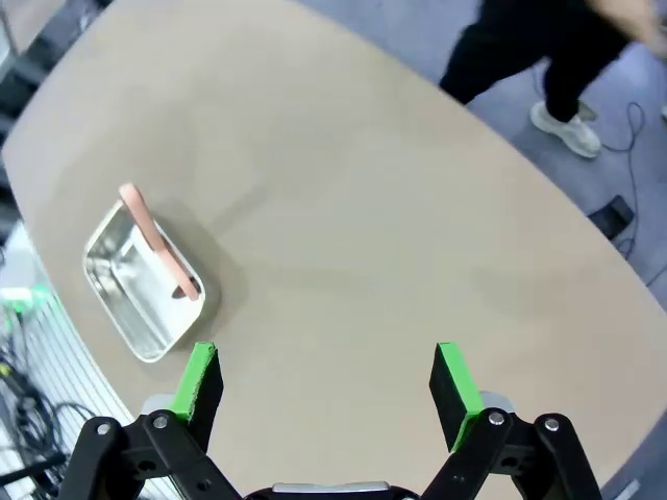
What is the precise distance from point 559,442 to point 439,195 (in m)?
0.352

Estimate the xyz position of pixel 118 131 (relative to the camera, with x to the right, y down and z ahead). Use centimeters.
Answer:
(-34.6, -20.1, 51.3)

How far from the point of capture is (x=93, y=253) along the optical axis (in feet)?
1.411

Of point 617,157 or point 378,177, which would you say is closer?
point 378,177

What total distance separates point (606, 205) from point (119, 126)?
142.0 centimetres

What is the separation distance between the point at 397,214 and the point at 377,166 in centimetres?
6.1

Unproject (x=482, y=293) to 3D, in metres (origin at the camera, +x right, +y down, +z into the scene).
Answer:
(0.158, 0.038, 0.384)

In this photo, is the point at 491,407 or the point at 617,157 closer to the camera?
the point at 491,407

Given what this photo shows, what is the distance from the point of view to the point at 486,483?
0.355 m

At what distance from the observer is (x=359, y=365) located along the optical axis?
0.399m

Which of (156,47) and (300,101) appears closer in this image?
(300,101)

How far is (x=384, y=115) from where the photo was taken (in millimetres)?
430

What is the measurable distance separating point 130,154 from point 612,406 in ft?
2.411

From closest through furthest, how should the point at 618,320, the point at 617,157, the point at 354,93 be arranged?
1. the point at 618,320
2. the point at 354,93
3. the point at 617,157

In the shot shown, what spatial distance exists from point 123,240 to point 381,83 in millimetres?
398

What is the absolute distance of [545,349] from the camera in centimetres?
36.1

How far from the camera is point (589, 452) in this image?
0.333m

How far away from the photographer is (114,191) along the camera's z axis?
49.6cm

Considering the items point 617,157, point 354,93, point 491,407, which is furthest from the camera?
point 617,157

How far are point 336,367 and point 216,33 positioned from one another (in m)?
0.519

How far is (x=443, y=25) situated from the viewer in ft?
4.258

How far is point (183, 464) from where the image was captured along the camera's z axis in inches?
2.98

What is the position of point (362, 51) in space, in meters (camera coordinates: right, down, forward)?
(0.036, -0.273, 0.449)
